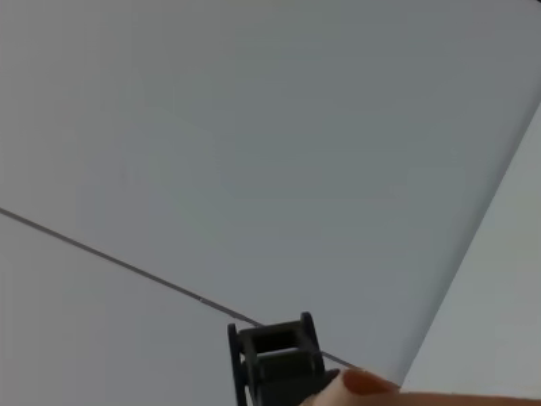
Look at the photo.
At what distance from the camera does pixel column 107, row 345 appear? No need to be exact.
746 millimetres
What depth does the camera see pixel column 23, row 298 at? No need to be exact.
729 millimetres
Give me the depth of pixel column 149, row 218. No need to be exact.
743 millimetres
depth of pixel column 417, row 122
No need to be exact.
781 millimetres
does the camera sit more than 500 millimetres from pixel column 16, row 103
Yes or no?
yes
